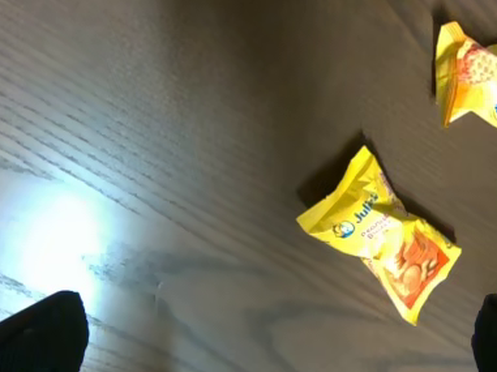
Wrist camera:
Sideways distance, fingertips to the gummy bag at 359,221 in cm? Answer: That's 5.2 cm to the right.
Camera distance of the gummy bag at 359,221 in cm? Answer: The depth is 26.7 cm.
